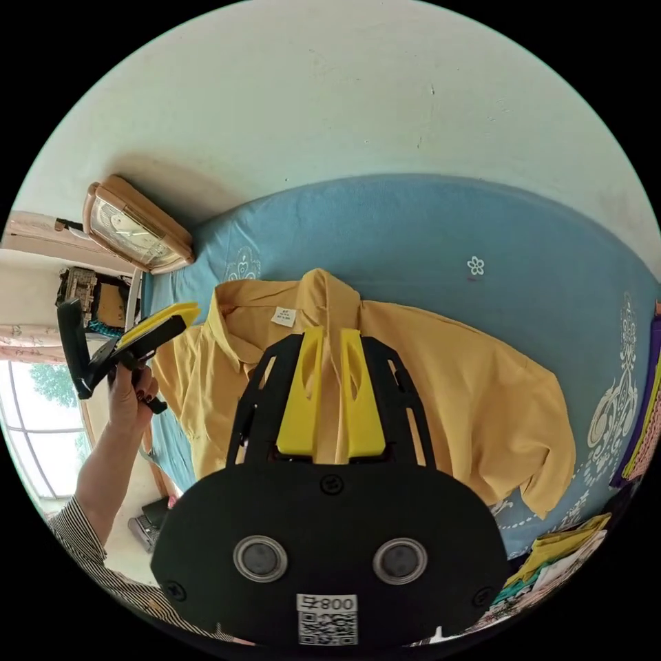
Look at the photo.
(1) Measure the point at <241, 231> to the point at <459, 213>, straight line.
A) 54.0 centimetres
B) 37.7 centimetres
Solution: B)
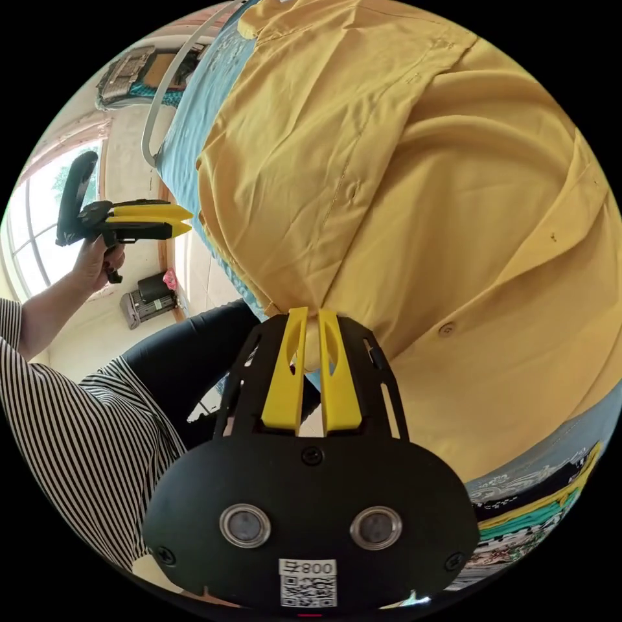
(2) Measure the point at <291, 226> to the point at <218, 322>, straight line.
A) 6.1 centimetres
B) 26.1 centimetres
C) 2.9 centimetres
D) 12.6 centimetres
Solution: B)
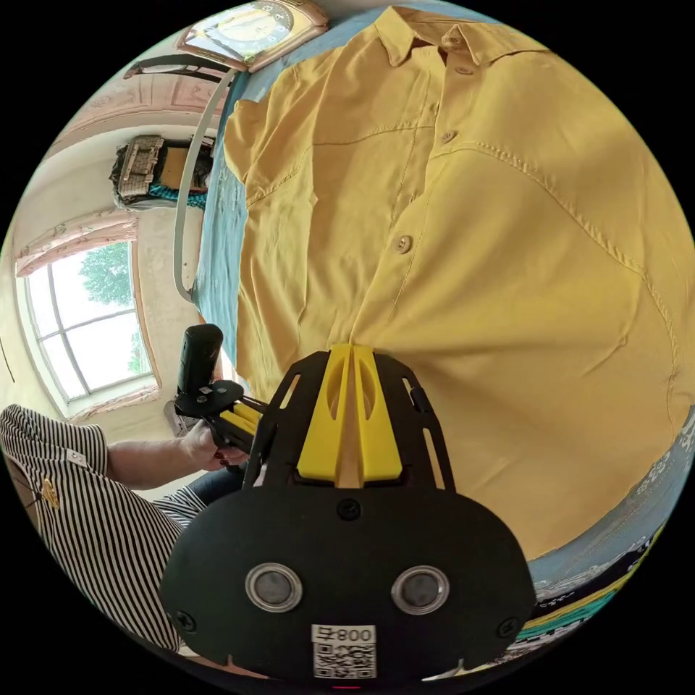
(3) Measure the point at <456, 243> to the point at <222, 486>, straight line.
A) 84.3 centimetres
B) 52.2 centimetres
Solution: B)
